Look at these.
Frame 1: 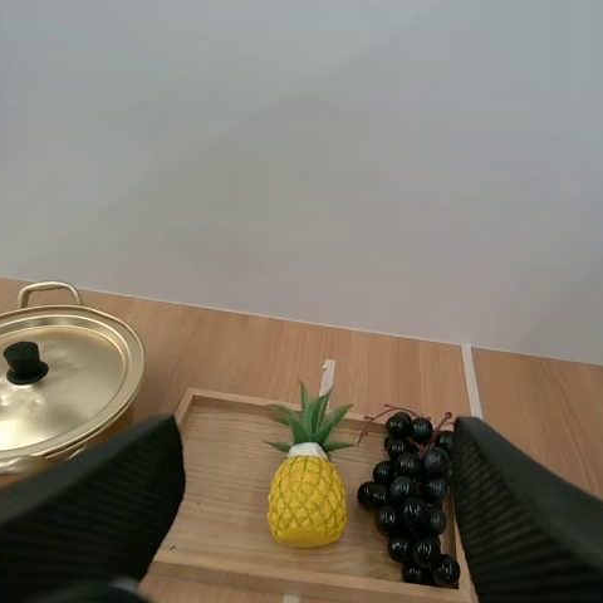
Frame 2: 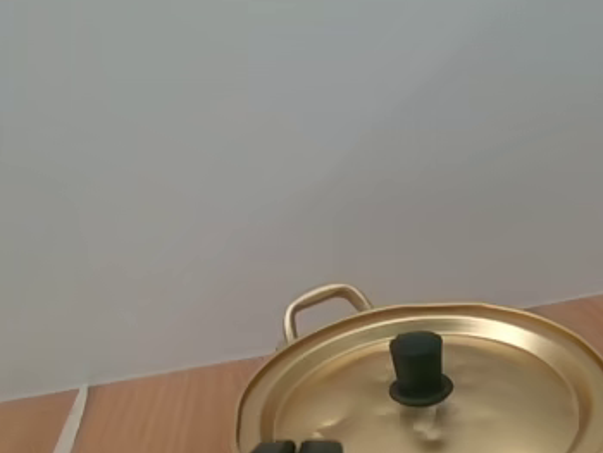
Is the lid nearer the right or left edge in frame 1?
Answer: Left.
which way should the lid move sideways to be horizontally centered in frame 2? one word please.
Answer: Left.
